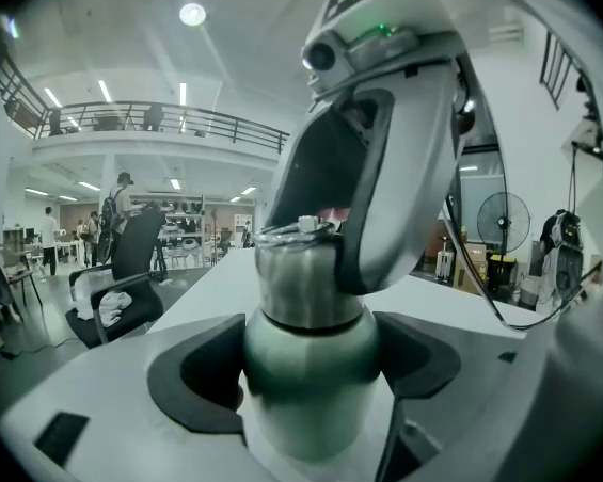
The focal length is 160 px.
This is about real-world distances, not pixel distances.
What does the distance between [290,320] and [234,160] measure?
12.667 ft

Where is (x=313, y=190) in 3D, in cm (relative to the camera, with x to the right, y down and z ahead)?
(0.8, -3.4, 10.5)

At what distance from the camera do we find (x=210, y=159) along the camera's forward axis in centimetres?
287.4

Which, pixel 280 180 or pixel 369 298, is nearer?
pixel 280 180

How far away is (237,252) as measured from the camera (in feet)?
2.99

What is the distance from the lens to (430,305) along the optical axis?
0.25 metres

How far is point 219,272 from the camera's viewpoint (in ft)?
1.61

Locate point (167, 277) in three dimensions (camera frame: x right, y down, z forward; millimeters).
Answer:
(-2405, 661, 2389)

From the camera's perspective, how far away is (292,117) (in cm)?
385.8

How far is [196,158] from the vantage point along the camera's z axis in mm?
2730

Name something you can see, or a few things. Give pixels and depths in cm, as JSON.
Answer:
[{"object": "travel cup", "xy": [312, 330], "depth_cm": 6.2}]

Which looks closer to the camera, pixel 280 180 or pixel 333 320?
pixel 333 320

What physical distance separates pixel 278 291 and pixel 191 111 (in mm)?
4399

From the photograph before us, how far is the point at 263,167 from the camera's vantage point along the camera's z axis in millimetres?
3559

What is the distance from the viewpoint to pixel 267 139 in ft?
11.35

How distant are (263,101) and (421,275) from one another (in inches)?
214.30

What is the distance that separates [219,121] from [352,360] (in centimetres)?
425.5

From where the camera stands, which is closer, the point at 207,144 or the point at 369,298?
the point at 369,298
